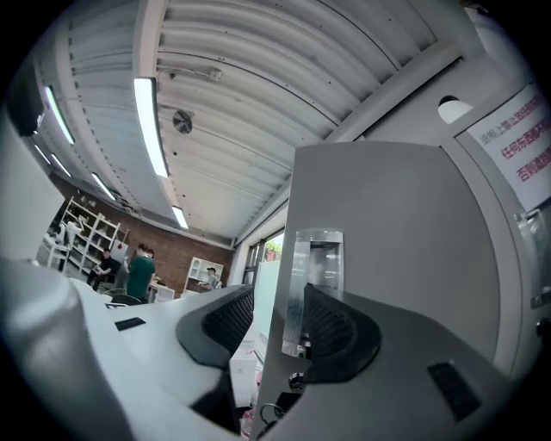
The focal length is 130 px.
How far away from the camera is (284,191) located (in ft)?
5.480

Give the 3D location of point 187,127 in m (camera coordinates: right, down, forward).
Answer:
(-0.690, -0.733, 0.756)

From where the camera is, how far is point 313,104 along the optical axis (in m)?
0.842

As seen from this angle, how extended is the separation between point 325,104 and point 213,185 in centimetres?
192.3

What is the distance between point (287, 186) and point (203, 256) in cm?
388.9

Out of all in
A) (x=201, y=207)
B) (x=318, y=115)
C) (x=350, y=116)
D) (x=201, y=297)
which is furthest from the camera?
(x=201, y=207)

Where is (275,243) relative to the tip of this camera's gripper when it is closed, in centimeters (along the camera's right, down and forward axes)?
(-0.8, 35.7, 246.5)

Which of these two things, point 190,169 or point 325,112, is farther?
point 190,169

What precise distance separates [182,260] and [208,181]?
129.38 inches

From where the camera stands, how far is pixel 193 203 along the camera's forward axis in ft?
8.676

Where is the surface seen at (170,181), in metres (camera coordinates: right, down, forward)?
(-1.994, -0.783, 2.003)

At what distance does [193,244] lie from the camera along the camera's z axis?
399.8cm

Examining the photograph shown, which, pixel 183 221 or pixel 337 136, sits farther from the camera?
pixel 183 221

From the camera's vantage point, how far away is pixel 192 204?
2.691 metres

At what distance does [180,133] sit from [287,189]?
1505mm

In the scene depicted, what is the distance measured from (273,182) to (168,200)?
7.209 feet

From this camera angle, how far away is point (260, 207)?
7.999 feet

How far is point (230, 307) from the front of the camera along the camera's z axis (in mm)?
69

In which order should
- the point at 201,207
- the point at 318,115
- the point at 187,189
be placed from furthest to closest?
the point at 201,207
the point at 187,189
the point at 318,115

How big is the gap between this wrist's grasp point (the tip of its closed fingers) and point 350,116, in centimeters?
133.8

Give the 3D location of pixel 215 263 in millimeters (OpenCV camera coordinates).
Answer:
(-2049, 1385, 4044)

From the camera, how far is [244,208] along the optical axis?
2.574 meters

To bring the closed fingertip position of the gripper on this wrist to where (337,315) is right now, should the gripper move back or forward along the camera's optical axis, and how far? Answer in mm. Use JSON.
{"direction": "back", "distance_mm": 42}

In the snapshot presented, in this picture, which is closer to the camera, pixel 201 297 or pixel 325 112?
pixel 201 297

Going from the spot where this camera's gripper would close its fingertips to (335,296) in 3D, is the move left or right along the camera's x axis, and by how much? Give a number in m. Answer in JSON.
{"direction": "right", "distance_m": 0.049}

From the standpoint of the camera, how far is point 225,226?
354.4 centimetres

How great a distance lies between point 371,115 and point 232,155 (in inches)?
57.28
